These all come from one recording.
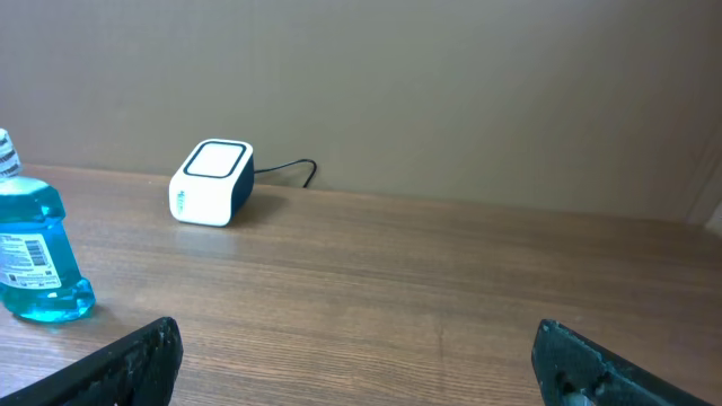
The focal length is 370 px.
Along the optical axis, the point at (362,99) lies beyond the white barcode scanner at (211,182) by 97 mm.
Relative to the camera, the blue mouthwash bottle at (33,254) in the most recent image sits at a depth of 301 mm.
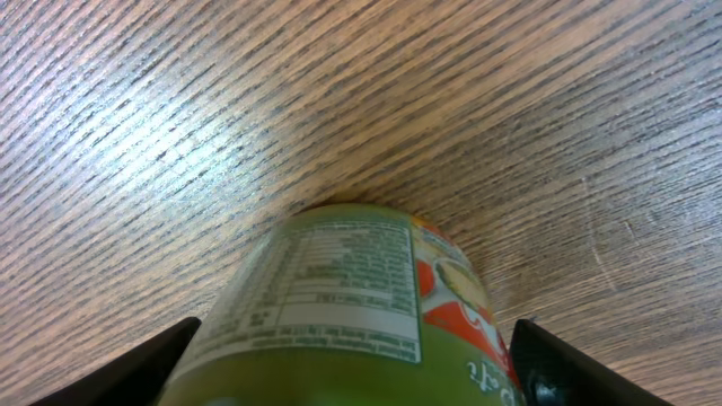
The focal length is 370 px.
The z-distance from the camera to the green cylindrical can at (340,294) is 64 mm.
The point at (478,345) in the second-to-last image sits 347 mm from the camera.
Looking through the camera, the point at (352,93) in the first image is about 587 mm away.
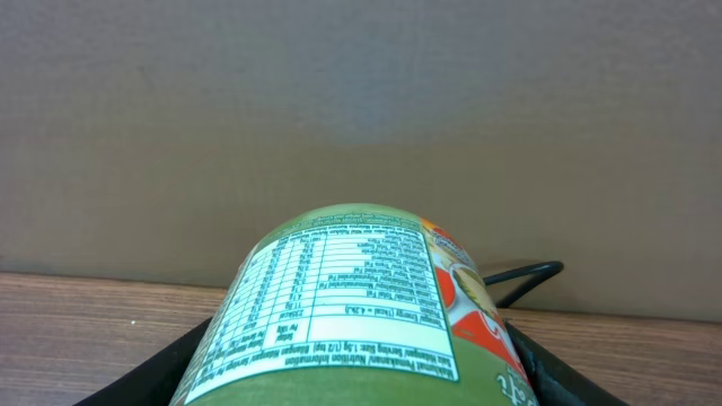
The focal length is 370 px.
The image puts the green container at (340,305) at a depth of 61 mm.
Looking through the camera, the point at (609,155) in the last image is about 190 mm away.
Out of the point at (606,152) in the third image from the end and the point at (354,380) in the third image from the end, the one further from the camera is the point at (606,152) in the third image from the end.
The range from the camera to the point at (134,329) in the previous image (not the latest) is 121 mm.
